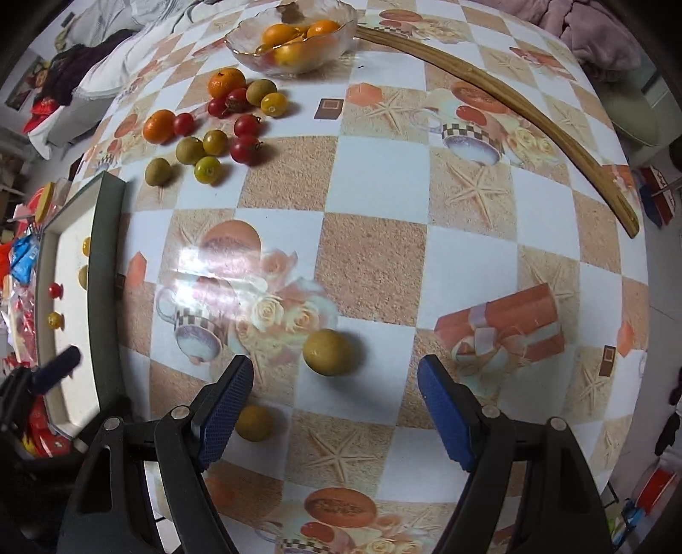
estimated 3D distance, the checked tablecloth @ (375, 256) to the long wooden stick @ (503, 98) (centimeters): 19.0
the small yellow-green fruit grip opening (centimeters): 2.8
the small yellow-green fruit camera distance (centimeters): 13.7
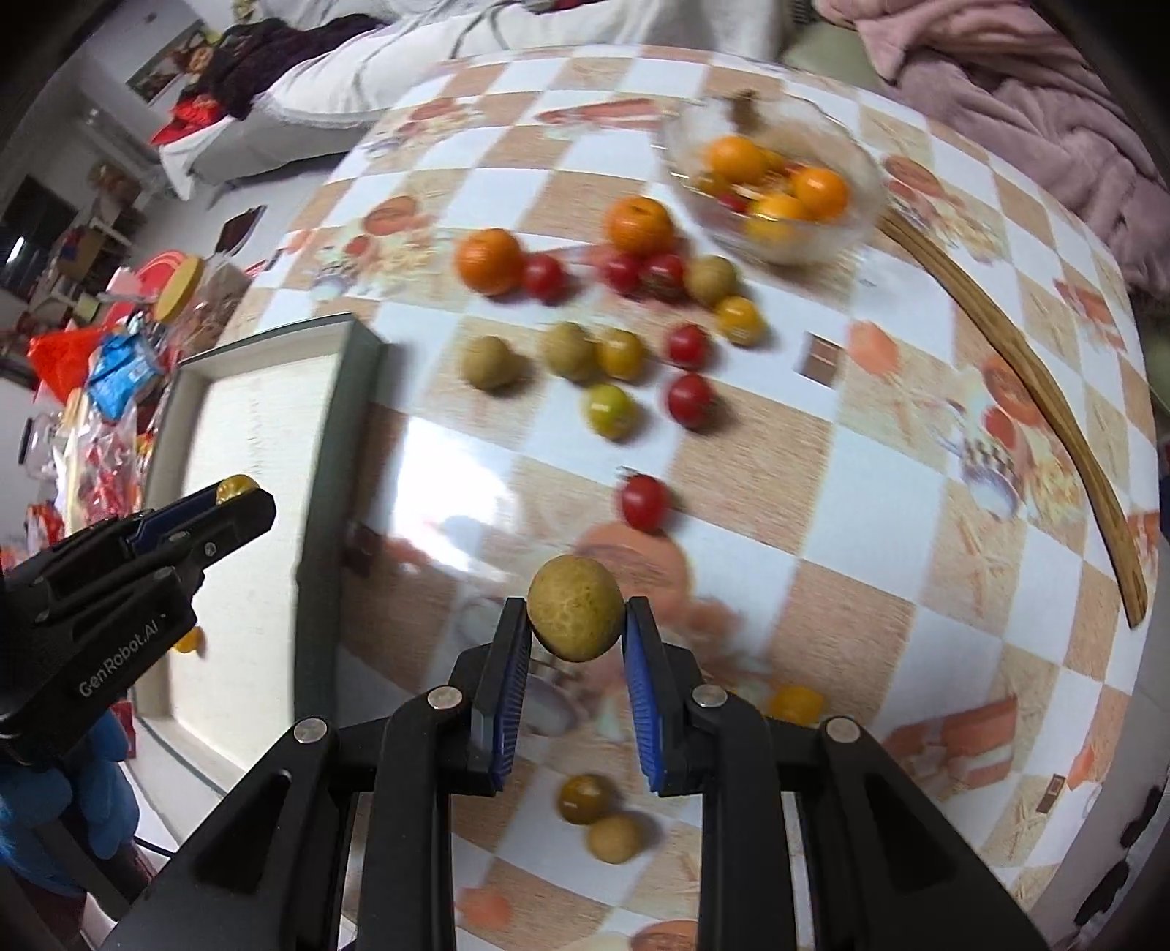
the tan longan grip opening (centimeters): 2.4
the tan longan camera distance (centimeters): 10.6
